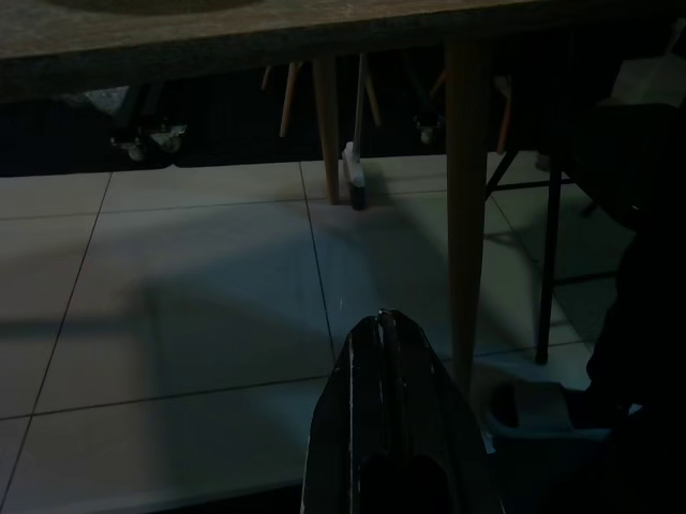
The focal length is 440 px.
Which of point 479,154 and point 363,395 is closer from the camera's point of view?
point 363,395

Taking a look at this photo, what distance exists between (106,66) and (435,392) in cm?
22.4

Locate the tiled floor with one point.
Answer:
(183, 269)

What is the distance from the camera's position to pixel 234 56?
0.731 ft

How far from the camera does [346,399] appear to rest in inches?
3.08

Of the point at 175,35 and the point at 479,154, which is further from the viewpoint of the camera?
the point at 479,154

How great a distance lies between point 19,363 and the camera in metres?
0.83

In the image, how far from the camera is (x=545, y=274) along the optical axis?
0.85m

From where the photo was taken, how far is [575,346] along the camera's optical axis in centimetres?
92.3

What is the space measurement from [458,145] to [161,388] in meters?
0.72

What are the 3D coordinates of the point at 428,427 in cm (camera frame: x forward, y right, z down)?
(7.2, 1.4, 3.0)

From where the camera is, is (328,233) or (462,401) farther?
(328,233)

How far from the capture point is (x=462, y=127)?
0.46 metres

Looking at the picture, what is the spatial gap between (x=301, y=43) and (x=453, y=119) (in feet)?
0.88

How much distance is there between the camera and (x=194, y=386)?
2.732 ft

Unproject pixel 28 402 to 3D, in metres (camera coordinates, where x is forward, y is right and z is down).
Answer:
(0.789, -0.605, 0.283)

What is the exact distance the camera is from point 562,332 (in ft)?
3.11

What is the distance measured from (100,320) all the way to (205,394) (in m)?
0.30
